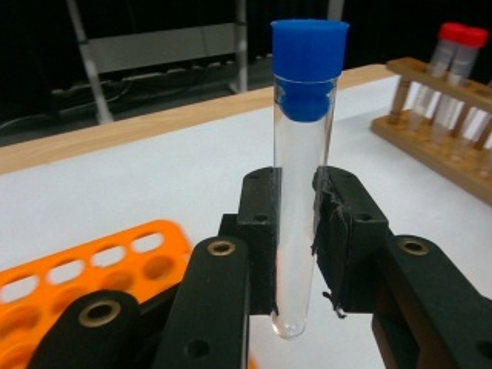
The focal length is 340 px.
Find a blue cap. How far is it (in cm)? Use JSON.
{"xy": [308, 39], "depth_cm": 5.6}
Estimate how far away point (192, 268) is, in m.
0.066
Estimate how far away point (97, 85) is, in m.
1.506
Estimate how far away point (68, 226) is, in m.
0.272
